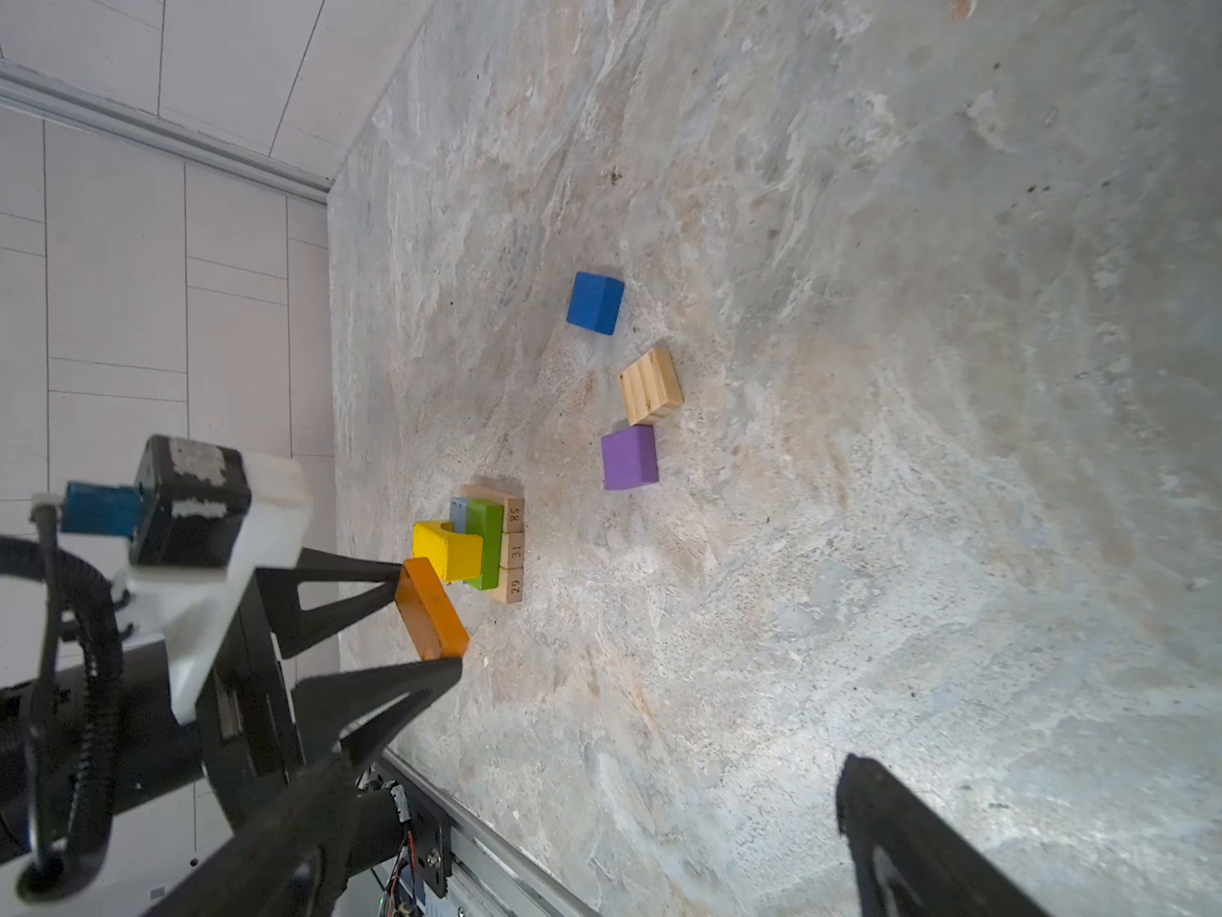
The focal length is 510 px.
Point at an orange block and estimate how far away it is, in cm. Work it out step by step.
Position in the image: (432, 622)
Opposite edges: (403, 564), (450, 657)
Apparent size = √((450 - 403)² + (657 - 564)²) = 104 px
Physical size ≈ 5.6 cm
Distance from the camera = focal length × physical size / apparent size = 510 × 5.6 / 104 = 27.5 cm
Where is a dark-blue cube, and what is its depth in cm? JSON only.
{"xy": [596, 300], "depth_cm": 30.7}
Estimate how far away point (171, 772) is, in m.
0.19
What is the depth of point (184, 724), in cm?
19.2
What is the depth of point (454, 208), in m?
0.47
